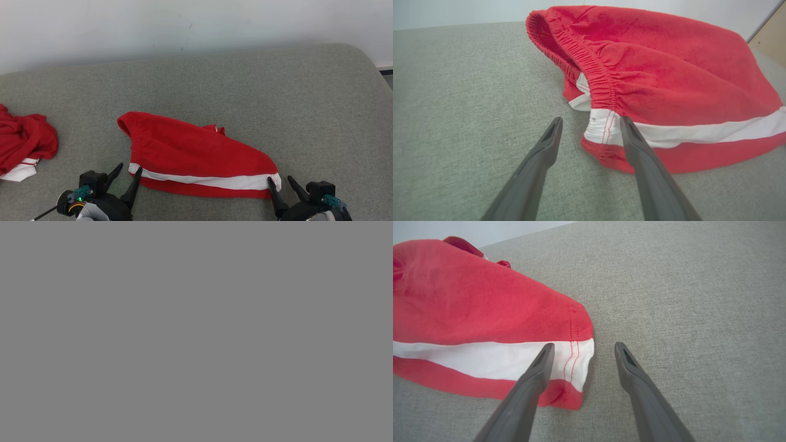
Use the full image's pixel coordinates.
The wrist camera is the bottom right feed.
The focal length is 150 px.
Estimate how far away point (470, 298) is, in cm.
12.5
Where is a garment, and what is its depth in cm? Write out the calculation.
Position in the image: (469, 310)
Opposite edges: (479, 397), (498, 261)
Apparent span = √((498 − 479)² + (397 − 261)²) = 137 px
True span ≈ 12.3 cm
Distance from the camera = focal length × true span / apparent span = 150 × 12.3 / 137 = 13.5 cm
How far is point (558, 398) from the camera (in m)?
0.114
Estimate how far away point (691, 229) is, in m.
0.198
